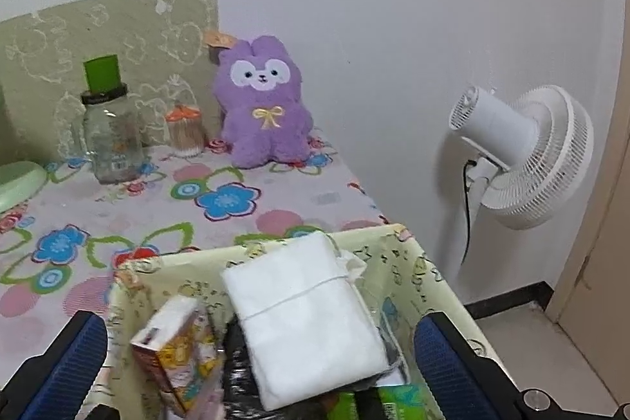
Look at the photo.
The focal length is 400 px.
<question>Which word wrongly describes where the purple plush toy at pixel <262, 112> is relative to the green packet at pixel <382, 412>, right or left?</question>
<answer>right</answer>
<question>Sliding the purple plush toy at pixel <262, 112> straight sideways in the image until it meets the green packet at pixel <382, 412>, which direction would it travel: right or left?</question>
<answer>right</answer>
